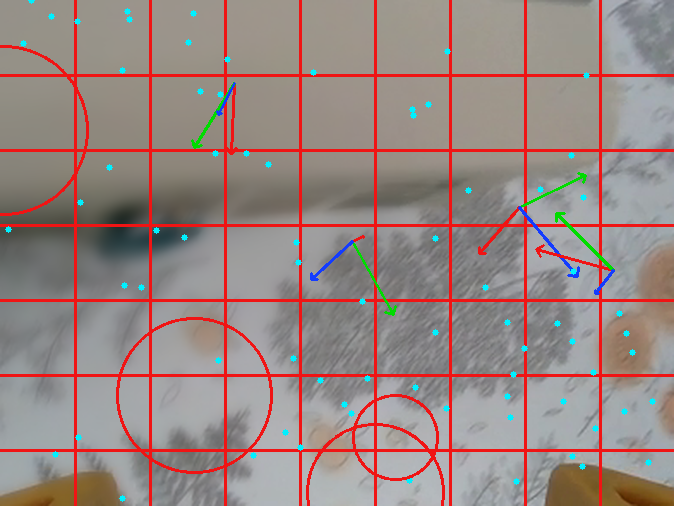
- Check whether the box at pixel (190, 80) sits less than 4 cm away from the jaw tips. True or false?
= False
